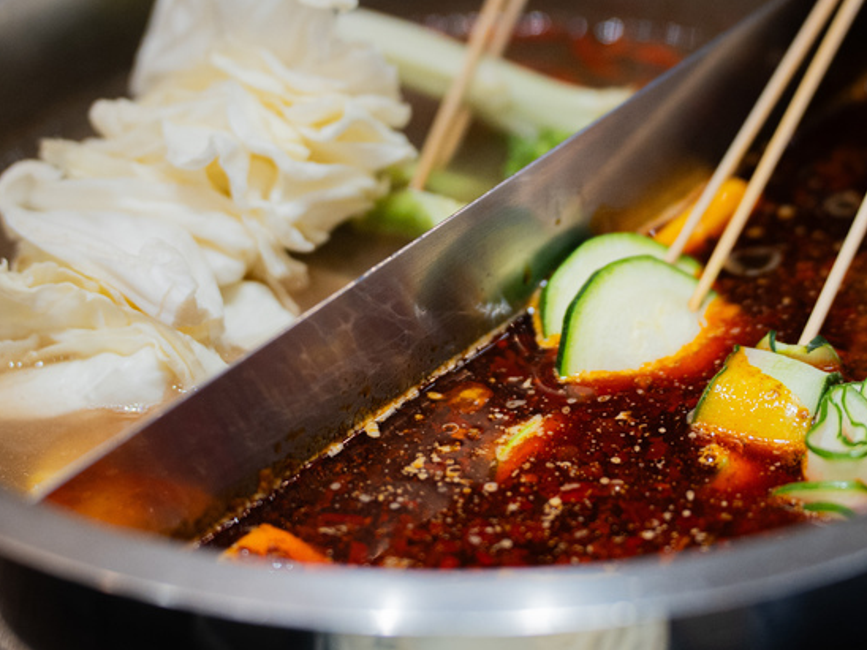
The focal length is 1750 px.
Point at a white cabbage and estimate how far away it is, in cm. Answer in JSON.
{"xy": [182, 196], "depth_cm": 41.0}
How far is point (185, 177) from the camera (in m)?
0.414
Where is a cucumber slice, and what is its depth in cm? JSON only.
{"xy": [584, 271], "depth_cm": 40.0}
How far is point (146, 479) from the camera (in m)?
0.340
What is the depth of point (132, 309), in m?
0.385
